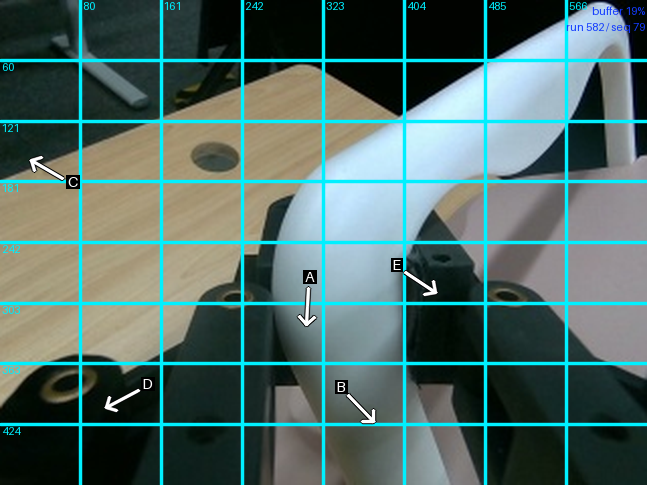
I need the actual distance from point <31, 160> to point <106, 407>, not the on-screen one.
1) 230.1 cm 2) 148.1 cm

2

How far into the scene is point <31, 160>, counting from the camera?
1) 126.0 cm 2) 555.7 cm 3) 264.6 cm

1

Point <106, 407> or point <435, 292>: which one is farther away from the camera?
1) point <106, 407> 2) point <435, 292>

2

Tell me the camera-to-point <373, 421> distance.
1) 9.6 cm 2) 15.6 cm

1

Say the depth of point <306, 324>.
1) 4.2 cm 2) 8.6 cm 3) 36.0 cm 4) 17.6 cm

2

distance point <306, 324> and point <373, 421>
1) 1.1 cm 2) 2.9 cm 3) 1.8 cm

2

